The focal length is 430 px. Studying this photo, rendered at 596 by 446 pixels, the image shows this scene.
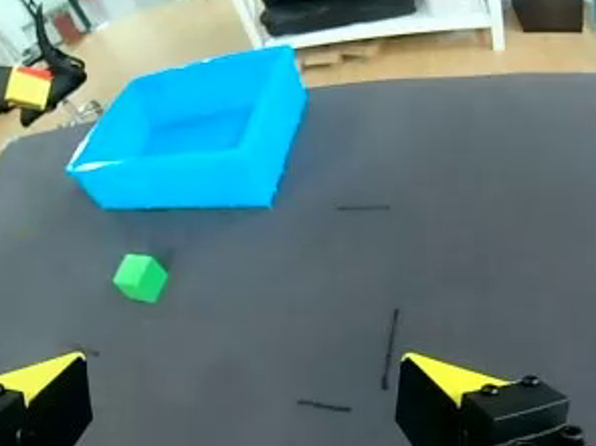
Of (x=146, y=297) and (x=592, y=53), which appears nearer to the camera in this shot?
(x=146, y=297)

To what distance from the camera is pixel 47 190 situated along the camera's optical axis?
0.547m

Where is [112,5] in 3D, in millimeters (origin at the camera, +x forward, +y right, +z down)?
(3507, -1775, -2145)

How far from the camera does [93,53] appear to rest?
3.216 meters

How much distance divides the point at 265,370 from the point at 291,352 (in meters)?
0.022

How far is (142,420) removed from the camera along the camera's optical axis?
0.931ft

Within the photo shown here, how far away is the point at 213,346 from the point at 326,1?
1.770 metres

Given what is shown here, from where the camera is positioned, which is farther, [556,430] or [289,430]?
[289,430]

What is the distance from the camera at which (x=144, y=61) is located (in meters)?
2.608

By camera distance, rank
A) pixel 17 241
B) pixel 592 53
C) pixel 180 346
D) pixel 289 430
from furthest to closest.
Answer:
1. pixel 592 53
2. pixel 17 241
3. pixel 180 346
4. pixel 289 430

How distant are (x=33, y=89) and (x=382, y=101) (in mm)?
337

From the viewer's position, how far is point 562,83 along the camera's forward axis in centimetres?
36.5

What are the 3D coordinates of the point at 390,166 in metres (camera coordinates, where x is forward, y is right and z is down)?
(0.371, 0.082, -0.049)

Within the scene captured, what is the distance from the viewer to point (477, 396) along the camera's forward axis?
3.09 inches

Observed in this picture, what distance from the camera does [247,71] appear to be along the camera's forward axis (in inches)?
17.61

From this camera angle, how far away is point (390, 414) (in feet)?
0.789

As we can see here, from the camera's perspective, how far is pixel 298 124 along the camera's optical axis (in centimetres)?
43.7

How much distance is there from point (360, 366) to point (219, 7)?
312.3 cm

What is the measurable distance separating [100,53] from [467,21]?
2942mm

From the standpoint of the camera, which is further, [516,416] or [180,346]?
[180,346]

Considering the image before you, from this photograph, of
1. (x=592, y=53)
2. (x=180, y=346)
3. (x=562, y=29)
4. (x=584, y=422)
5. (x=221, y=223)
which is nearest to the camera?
(x=584, y=422)

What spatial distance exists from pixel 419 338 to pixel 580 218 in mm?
157

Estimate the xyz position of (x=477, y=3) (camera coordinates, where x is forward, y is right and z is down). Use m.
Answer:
(1.499, 0.768, -0.901)
